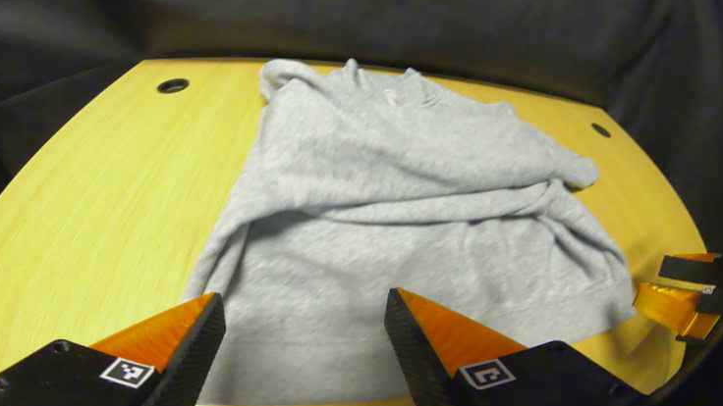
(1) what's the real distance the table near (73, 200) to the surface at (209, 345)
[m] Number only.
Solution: 0.258
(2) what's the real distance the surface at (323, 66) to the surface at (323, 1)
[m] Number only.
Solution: 0.131
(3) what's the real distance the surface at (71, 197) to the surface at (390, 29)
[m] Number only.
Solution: 0.524
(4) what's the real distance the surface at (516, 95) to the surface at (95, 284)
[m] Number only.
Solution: 0.713
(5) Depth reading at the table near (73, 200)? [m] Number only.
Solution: 0.219
